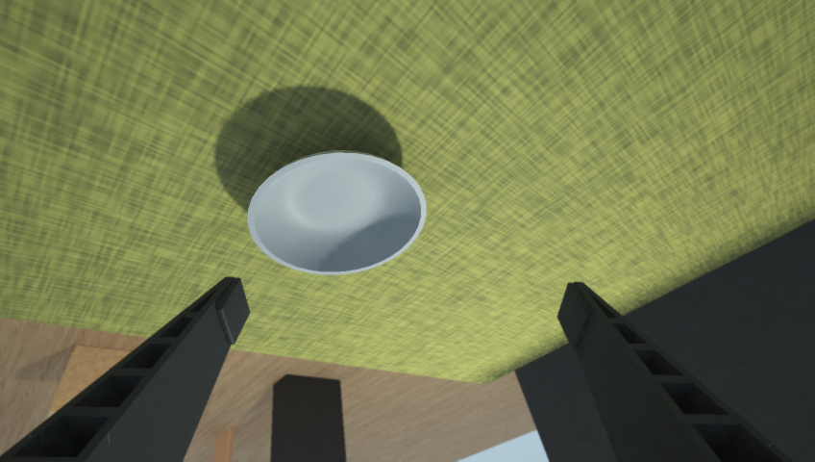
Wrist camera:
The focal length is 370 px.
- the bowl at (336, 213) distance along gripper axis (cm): 9.9
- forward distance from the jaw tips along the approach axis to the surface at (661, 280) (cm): 21.0
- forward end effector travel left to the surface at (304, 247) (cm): 9.1
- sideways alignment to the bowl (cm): 4.1 left
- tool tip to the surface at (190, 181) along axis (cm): 8.0
